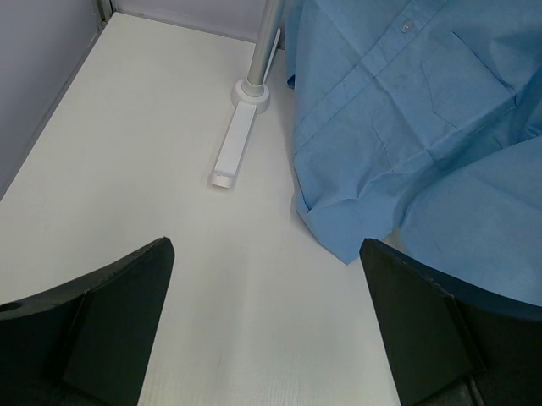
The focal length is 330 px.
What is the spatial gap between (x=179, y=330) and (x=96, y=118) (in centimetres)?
32.1

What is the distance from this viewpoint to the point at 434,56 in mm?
344

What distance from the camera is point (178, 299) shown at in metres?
0.37

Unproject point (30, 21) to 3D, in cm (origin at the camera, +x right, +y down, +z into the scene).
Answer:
(-32.1, -24.5, 43.4)

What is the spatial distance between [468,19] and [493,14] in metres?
0.02

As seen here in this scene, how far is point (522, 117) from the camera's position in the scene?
30.5 centimetres

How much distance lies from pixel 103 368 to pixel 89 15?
661 millimetres

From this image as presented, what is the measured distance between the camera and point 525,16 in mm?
269

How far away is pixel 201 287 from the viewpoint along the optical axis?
0.38 m

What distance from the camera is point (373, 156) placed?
0.39 meters

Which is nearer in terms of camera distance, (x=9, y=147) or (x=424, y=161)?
(x=424, y=161)

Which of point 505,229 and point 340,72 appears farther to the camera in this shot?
point 340,72

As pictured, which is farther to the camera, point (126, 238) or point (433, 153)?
point (126, 238)

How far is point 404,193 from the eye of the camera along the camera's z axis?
39.4 centimetres

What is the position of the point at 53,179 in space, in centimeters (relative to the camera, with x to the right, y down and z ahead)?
(-27.4, -3.3, 41.0)

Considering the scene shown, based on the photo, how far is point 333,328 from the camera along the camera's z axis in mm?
384

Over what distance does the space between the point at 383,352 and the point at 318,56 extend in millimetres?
375
